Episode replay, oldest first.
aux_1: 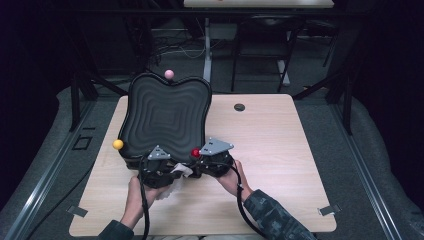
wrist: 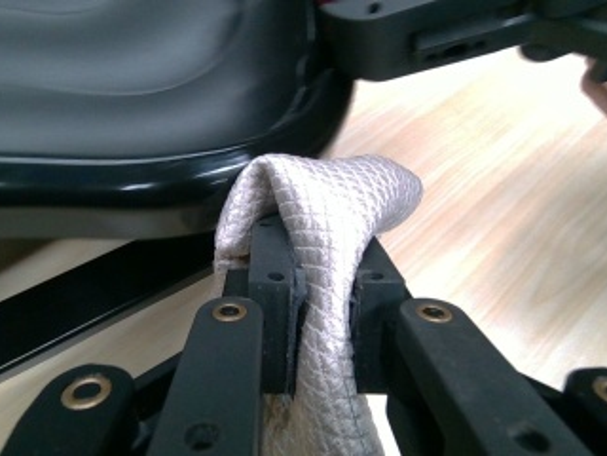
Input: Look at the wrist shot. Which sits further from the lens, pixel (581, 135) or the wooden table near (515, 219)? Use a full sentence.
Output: Of the wooden table near (515, 219) and pixel (581, 135), the camera is farther from pixel (581, 135).
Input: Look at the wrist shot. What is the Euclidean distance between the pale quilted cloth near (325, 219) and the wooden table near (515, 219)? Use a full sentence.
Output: A string stretched from the pale quilted cloth near (325, 219) to the wooden table near (515, 219) would measure 21.0 centimeters.
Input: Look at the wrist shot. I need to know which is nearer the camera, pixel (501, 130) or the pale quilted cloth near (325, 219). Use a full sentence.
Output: Between pixel (501, 130) and the pale quilted cloth near (325, 219), the lens is nearest to the pale quilted cloth near (325, 219).
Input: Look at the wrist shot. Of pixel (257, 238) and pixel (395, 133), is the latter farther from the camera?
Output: yes
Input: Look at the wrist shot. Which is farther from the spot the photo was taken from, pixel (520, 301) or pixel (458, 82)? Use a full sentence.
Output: Depth comparison of pixel (520, 301) and pixel (458, 82): the farther is pixel (458, 82).
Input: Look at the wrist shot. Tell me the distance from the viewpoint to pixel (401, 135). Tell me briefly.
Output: The photo places pixel (401, 135) at a depth of 26.9 centimeters.
